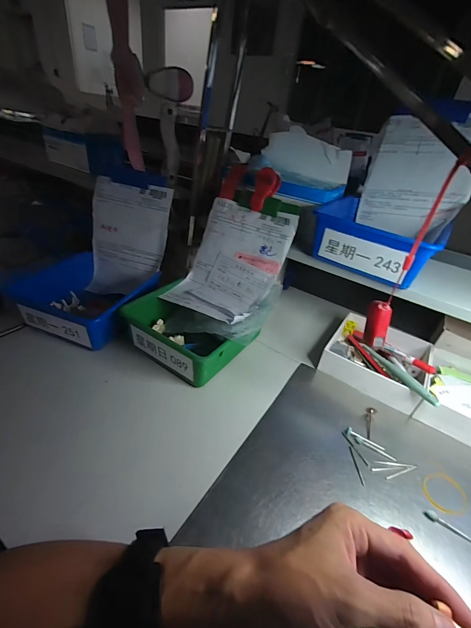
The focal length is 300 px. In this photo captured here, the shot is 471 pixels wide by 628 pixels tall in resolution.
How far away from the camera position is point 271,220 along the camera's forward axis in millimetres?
450

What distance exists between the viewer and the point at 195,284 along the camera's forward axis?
1.597 ft

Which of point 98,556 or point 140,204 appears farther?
point 140,204

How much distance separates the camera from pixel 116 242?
0.520 meters

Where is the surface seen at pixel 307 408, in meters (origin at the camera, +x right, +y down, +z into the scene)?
(0.093, 0.123, 0.388)

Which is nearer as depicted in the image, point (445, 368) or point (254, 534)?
point (254, 534)

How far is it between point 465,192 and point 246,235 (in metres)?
0.314

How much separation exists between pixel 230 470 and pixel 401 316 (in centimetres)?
46.4

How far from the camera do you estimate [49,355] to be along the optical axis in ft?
1.335

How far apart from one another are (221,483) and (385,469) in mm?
179

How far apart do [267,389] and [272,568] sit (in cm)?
24.0

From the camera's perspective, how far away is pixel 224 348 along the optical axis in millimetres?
373

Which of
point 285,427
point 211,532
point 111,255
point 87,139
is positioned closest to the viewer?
point 211,532

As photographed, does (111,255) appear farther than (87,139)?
No

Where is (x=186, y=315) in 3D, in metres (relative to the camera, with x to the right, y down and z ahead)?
(-0.075, 0.001, 0.461)

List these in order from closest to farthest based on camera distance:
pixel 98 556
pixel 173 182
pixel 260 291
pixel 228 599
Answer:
1. pixel 228 599
2. pixel 98 556
3. pixel 260 291
4. pixel 173 182

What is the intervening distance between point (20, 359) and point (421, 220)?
615 millimetres

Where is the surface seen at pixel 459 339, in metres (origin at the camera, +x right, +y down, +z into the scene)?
(0.336, 0.038, 0.458)

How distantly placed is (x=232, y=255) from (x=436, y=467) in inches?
14.88

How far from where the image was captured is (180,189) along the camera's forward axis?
633mm

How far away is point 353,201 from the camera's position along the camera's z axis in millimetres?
516

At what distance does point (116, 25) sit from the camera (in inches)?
18.45

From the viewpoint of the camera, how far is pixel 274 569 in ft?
0.581
